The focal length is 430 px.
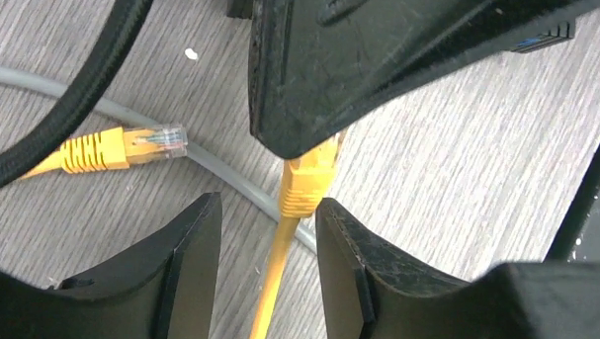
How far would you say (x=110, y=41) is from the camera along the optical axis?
8.0 cm

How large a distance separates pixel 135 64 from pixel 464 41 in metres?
0.125

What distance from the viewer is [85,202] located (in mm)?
160

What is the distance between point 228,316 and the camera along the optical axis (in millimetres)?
177

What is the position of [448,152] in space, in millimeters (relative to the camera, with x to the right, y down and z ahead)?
(67, -8, 198)

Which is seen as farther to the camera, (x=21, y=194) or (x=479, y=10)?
(x=21, y=194)

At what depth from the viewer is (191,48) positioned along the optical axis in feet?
0.546

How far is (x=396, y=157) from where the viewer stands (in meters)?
0.191

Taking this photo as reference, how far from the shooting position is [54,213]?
0.158 m

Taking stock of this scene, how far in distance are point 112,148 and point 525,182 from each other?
18.4 cm

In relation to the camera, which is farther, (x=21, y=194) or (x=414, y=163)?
(x=414, y=163)

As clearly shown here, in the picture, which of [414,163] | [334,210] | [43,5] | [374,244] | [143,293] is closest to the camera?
[143,293]

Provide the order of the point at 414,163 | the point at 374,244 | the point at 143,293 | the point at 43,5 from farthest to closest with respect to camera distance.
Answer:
1. the point at 414,163
2. the point at 43,5
3. the point at 374,244
4. the point at 143,293

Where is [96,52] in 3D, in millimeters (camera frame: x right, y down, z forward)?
(-40, -23, 80)

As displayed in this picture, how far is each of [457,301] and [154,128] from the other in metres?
0.136

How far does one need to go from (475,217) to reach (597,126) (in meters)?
0.080

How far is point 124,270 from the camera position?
0.081 meters

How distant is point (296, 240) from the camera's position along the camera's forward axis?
0.183 m

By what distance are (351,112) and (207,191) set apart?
0.308 ft

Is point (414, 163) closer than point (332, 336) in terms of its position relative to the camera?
No

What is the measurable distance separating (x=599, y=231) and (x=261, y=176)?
17.3 cm

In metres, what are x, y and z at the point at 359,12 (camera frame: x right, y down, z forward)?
(0.011, -0.029, 0.079)

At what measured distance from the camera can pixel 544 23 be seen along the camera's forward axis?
74 mm
